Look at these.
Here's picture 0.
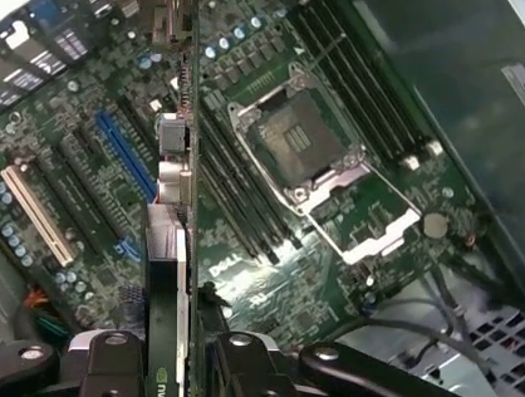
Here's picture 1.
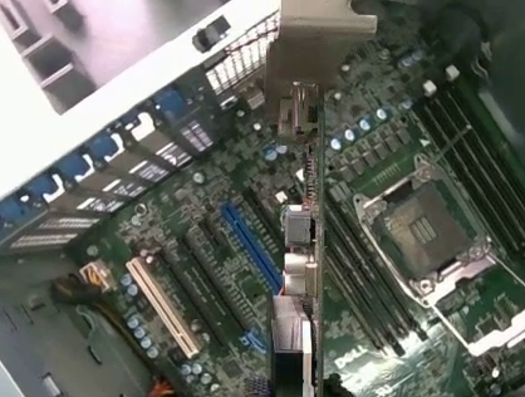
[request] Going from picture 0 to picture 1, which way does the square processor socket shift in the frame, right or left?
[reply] right
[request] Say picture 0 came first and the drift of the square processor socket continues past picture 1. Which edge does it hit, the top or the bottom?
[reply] the bottom
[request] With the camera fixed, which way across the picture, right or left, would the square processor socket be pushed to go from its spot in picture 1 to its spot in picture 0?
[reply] left
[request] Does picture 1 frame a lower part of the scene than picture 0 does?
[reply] no
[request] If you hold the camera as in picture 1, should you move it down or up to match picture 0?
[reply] down
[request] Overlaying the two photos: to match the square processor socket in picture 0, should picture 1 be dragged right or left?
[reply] left
